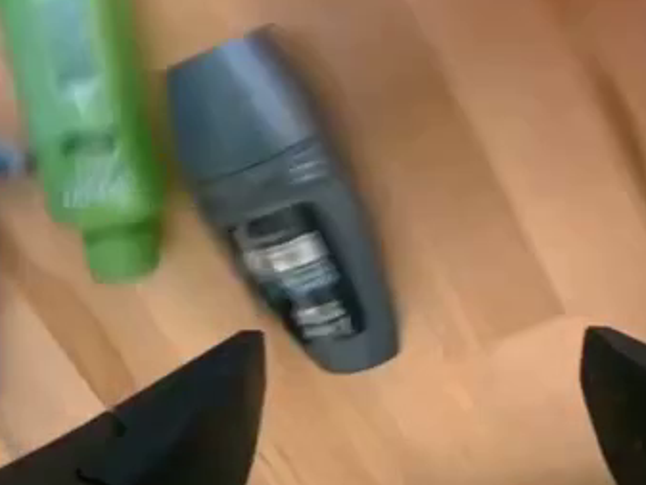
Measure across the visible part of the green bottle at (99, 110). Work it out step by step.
Actual size ≈ 3.5 cm
Opposite edges: (25, 123), (142, 104)
Size in the image = √((142 − 25)² + (123 − 104)²) = 119 px
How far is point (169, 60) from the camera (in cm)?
19.7
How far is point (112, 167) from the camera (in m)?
0.185
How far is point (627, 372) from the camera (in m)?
0.090
